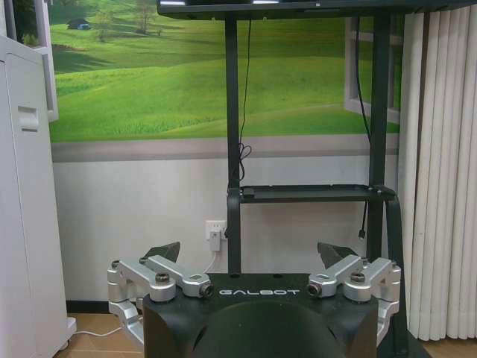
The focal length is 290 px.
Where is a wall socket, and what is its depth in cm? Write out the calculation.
Pixel: (216, 227)
Edge pixels: (215, 220), (215, 250)
Apparent size = 250 − 220 = 30 px
Physical size ≈ 12.5 cm
Distance from the camera = focal length × physical size ÷ apparent size = 290 × 12.5 ÷ 30 = 120.8 cm
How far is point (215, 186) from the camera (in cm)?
120.6
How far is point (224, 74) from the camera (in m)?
1.14
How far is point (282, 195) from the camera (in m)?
0.92
